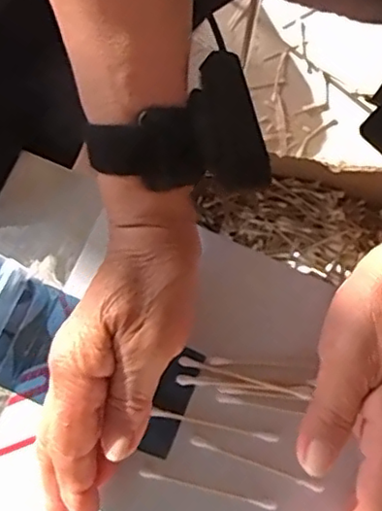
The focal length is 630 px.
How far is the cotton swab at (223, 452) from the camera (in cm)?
33.2
